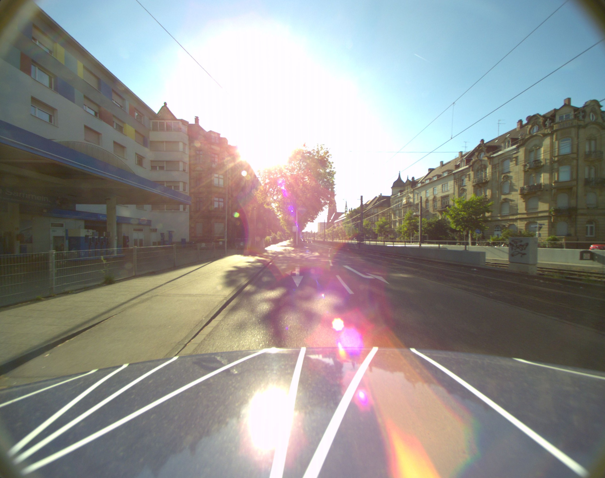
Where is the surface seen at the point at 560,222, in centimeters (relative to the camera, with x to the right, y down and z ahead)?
(3529, -263, 2916)

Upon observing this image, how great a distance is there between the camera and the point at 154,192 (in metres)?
13.4

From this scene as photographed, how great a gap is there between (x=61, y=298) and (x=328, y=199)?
36.4 metres

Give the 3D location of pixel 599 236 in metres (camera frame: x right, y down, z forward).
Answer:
(39.33, -0.72, 28.24)

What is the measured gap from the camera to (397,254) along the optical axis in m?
17.7

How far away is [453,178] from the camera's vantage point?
156ft

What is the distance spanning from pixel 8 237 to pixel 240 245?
58.8 ft

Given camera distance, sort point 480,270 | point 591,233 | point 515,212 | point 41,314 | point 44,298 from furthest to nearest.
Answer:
point 515,212 > point 591,233 > point 480,270 > point 44,298 > point 41,314

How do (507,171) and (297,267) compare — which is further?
(507,171)

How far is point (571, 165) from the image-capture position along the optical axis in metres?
27.7

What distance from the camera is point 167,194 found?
14.7m

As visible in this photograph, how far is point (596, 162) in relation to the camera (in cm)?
2818

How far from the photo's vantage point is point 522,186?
107 feet

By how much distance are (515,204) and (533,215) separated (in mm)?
3571

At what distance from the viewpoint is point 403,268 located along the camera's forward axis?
10935 millimetres

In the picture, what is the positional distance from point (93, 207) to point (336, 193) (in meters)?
33.8

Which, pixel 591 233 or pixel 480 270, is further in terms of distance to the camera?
pixel 591 233

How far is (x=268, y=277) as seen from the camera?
9296mm

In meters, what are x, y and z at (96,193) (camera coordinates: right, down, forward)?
(-12.85, -2.99, 13.17)

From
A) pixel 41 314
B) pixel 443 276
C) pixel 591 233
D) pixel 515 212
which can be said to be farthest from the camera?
pixel 515 212

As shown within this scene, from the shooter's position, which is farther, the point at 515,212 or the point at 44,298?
the point at 515,212

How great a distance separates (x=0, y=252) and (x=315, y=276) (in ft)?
67.7

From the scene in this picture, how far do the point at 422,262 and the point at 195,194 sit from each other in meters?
30.2
